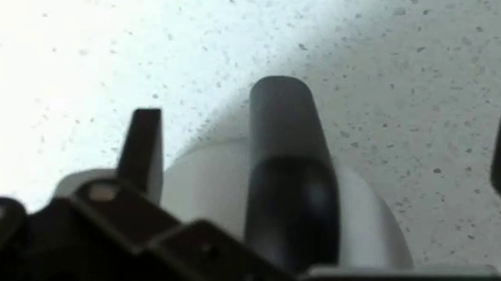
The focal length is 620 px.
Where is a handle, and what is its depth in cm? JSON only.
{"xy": [293, 204], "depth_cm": 17.6}
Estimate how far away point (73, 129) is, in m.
0.341
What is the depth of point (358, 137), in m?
0.333
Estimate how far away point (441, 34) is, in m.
0.322
